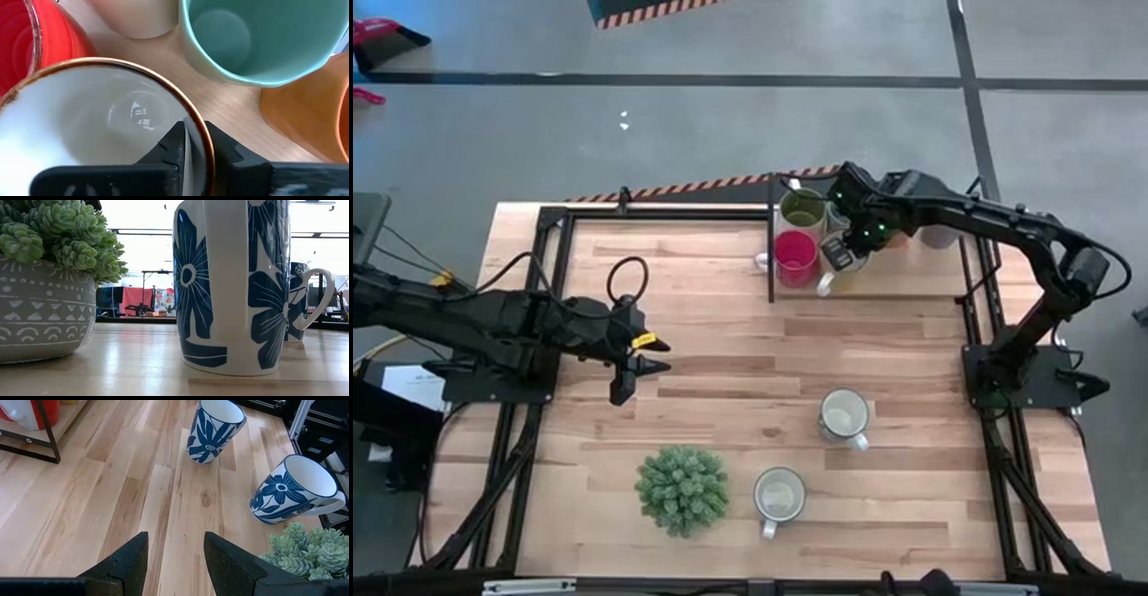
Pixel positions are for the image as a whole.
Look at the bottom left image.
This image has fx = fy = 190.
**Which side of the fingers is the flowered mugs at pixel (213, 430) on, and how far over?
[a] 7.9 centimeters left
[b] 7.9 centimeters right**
[b]

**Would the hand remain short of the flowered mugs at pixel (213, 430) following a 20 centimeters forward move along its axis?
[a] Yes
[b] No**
[a]

